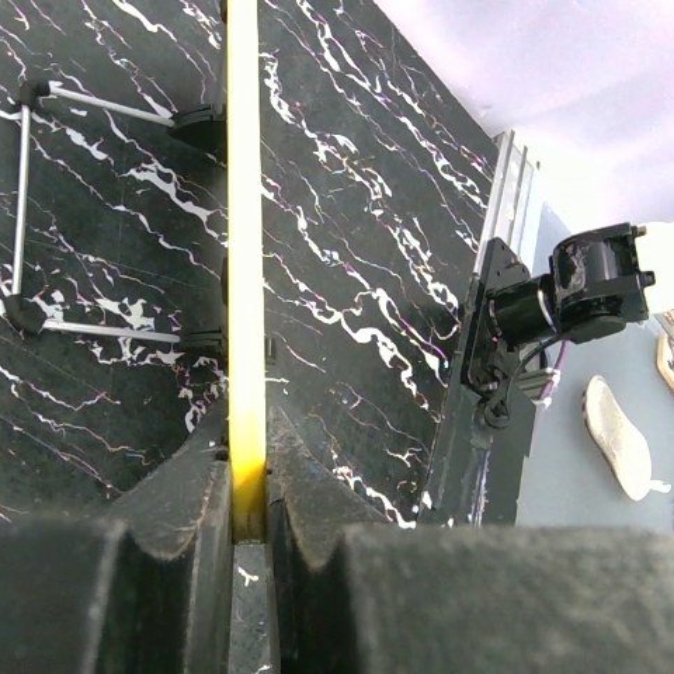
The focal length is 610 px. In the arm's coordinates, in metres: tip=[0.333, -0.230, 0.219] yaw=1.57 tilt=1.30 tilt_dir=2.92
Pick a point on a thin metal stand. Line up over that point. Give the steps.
Thin metal stand: pixel (21, 211)
Going straight down, the gripper lands at: (4, 489)
Gap right in the picture ≈ -0.013 m, after correcting for the viewing angle (in raw pixels, the point is right of the landing spot)
Gap up in the picture ≈ 0.154 m
Picture right, in the arm's axes = (cos(yaw), sin(yaw)) = (cos(1.57), sin(1.57)) = (0.001, 1.000)
Picture up, in the arm's axes = (-sin(yaw), cos(yaw)) = (-1.000, 0.001)
Move = gap right · picture right + gap up · picture up = -0.013 · (0.001, 1.000) + 0.154 · (-1.000, 0.001) = (-0.154, -0.013) m
New position = tip + move = (0.333, -0.230) + (-0.154, -0.013) = (0.179, -0.243) m
Distance to move = √((-0.154)² + (-0.013)²) = 0.155 m
Already lined up (within 0.02 m)? 0.155 ≥ 0.02, so no
